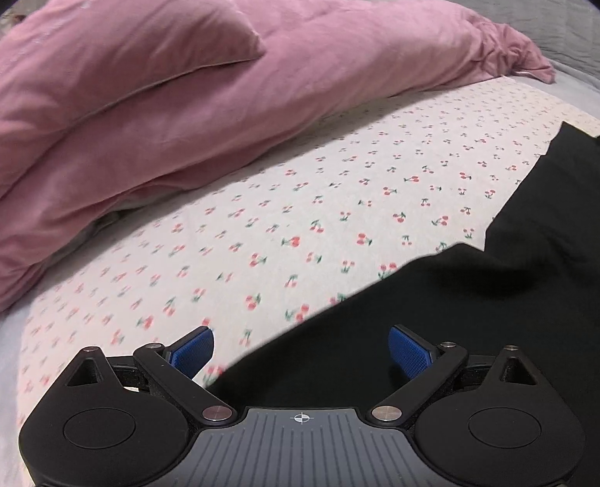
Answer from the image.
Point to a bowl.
I can't tell, because I don't see any bowl.
What's the range from the camera to the cherry-print sheet near (303, 207)? Round it.
28 cm.
Distance from the pink duvet near (225, 107) to the point at (374, 256)? Round it.
24 cm.
